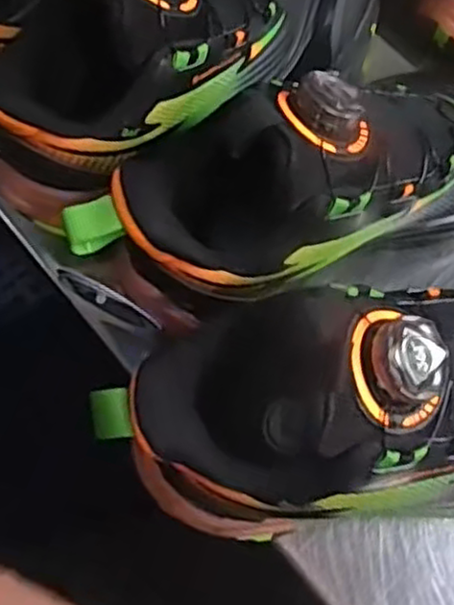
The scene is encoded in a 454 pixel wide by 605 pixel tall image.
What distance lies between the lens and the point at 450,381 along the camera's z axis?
25.3cm

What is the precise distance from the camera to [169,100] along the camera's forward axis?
0.30 meters

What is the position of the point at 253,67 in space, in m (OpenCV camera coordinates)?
(0.013, -0.115, 0.331)

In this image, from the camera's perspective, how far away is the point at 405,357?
0.23 metres

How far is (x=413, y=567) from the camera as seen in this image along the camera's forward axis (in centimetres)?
32.8

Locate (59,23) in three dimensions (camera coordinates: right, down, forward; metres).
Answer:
(-0.074, -0.123, 0.306)

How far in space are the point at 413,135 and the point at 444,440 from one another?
0.13m

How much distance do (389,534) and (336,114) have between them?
191mm

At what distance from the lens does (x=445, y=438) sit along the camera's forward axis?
0.840ft

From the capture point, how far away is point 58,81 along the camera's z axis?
315 millimetres

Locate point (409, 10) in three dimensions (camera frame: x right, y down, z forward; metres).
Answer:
(0.119, -0.192, 0.428)

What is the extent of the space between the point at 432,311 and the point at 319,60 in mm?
162

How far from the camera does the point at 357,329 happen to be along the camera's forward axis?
24.2 cm

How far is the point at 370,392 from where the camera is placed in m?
0.24

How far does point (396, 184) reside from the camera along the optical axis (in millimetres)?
285
